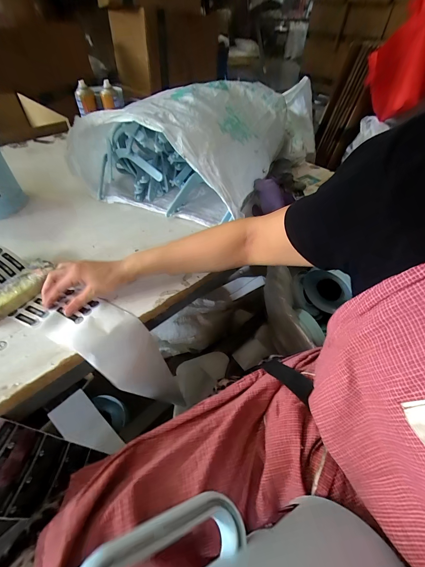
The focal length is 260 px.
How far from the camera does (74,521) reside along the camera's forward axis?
285 mm

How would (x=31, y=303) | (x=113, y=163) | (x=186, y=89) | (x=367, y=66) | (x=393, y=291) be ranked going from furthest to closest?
(x=367, y=66) → (x=113, y=163) → (x=186, y=89) → (x=31, y=303) → (x=393, y=291)

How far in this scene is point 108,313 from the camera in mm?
440

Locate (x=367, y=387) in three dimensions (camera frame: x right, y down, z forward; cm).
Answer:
(13.0, 8.7, 21.9)

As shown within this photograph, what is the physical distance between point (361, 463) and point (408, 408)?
10.5 cm

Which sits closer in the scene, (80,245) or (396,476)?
(396,476)

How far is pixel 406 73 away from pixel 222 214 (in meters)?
1.19

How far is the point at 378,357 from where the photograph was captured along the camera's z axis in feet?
0.67

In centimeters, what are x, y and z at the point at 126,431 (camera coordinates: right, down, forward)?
(-23.2, 39.9, 69.6)

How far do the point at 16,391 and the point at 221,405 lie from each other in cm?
29.6

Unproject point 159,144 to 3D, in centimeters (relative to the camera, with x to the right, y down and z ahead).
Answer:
(-12.5, -32.5, 59.2)

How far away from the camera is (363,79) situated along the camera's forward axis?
121.1cm

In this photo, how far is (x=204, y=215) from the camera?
638 millimetres

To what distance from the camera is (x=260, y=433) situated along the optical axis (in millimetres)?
385

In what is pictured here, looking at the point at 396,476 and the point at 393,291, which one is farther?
the point at 396,476

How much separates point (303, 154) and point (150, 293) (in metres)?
0.66

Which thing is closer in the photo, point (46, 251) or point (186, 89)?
point (46, 251)

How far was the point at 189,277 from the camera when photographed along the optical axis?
1.639 feet

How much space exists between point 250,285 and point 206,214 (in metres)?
0.28

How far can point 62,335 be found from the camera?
1.333ft

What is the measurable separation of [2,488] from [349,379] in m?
0.46

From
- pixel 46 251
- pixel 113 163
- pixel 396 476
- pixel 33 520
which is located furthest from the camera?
pixel 113 163

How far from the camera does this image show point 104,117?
0.53 meters
